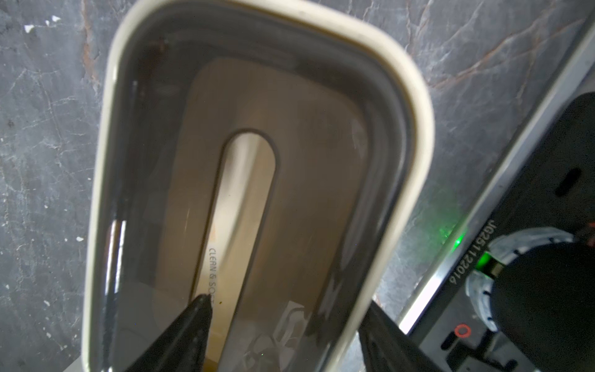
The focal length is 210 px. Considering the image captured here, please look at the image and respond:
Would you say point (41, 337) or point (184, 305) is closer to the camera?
point (184, 305)

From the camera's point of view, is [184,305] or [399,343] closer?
[399,343]

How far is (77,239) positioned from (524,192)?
1.077 ft

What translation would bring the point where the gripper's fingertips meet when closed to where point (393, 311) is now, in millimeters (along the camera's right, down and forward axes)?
(79, 36, 61)

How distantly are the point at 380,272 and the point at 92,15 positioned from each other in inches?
8.83

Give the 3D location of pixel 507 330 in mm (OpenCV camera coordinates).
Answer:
(114, 70, 108)

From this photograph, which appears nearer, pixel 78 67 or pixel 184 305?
pixel 184 305

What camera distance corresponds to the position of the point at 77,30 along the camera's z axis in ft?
0.481

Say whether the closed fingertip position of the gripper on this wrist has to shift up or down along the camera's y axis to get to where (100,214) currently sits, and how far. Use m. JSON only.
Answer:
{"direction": "up", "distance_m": 0.040}

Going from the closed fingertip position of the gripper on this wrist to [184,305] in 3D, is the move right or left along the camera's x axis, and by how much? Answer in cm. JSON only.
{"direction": "left", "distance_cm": 4.5}

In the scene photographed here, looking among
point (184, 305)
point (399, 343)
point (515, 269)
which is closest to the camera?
point (399, 343)

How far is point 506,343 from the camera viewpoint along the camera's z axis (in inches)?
5.40

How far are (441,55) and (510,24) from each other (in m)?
0.035

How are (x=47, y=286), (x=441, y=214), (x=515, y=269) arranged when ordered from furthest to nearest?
(x=47, y=286) → (x=441, y=214) → (x=515, y=269)

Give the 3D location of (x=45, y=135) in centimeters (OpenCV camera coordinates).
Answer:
(-19.4, -3.8, 16.7)

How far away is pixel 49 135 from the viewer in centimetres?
16.6

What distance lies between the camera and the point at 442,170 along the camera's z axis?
5.17 inches

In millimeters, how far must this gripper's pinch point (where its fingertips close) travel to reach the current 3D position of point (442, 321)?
120

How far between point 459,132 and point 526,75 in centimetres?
4.1

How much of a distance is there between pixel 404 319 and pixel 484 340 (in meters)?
0.048

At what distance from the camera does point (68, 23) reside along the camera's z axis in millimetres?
146

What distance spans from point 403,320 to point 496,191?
0.336ft

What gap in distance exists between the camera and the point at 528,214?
122 mm

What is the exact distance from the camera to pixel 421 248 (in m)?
0.143

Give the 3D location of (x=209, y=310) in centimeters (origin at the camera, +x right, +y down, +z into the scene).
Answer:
(-3.4, 5.2, 9.3)

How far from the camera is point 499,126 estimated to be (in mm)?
122

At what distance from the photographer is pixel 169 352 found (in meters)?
0.063
